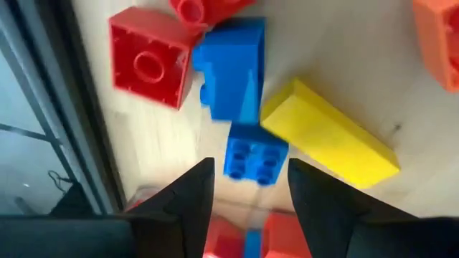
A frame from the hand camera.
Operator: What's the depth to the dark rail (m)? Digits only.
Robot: 0.129
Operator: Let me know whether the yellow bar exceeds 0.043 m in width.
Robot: No
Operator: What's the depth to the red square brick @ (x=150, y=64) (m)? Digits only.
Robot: 0.098
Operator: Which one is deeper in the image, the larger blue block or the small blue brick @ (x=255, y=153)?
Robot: small blue brick
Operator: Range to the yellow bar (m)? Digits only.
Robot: 0.108
